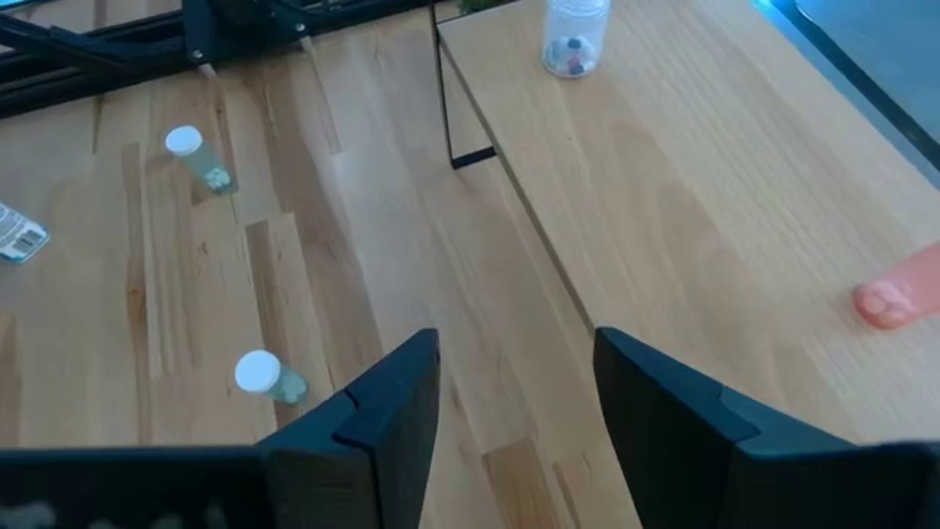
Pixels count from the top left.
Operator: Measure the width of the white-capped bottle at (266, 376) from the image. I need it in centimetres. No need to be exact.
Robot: I'd estimate 2 centimetres.
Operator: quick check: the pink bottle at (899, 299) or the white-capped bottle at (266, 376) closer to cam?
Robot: That would be the pink bottle.
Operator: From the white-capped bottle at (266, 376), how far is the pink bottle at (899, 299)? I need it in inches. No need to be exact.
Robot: They're about 13 inches apart.
